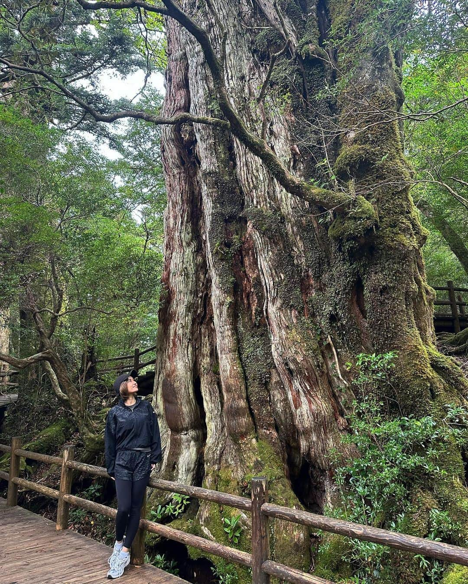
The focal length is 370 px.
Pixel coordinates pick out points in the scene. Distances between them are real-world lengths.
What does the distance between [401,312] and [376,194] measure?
139 centimetres

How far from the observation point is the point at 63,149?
9.56 m

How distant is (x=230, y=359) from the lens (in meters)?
4.69

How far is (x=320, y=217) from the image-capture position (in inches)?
175

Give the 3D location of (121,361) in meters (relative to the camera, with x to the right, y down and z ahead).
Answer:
(-3.16, 1.95, 10.25)

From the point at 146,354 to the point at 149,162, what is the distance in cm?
571

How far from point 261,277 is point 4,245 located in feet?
13.6

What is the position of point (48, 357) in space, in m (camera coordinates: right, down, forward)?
(-3.08, 1.09, 6.08)

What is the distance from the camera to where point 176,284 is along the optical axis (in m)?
5.77

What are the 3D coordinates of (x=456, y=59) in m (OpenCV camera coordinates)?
(2.56, -2.67, 4.21)

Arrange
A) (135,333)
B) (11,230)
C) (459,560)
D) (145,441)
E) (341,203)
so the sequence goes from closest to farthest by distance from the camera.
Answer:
(459,560)
(145,441)
(341,203)
(11,230)
(135,333)

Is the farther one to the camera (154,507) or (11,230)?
(11,230)

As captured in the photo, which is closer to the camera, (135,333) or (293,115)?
(293,115)

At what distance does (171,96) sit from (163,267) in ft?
10.2

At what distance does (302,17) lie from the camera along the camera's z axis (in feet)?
18.2

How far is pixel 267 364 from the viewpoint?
4.54m

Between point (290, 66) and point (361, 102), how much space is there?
68.8 inches

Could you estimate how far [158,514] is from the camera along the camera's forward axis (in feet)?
14.1

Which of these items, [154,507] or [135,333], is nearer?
[154,507]

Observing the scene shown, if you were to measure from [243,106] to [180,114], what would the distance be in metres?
1.37

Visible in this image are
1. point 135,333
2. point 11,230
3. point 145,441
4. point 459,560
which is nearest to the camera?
point 459,560

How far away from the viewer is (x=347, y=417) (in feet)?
12.2

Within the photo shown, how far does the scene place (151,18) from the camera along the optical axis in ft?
34.0
